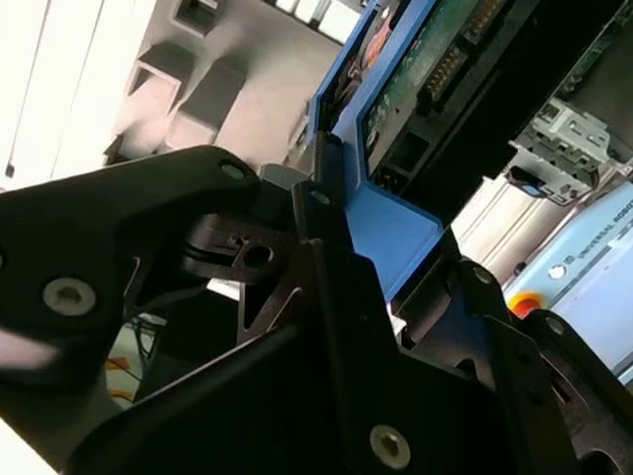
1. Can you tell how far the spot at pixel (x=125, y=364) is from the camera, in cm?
160.7 cm.
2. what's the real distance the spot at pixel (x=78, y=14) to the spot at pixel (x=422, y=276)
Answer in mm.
429 mm.
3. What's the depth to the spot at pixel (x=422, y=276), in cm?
13.9 cm.
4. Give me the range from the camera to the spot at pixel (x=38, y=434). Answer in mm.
64 mm.
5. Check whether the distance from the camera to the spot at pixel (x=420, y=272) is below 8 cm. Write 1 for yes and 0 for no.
0
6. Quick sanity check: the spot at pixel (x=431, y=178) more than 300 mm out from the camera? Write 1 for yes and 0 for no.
0
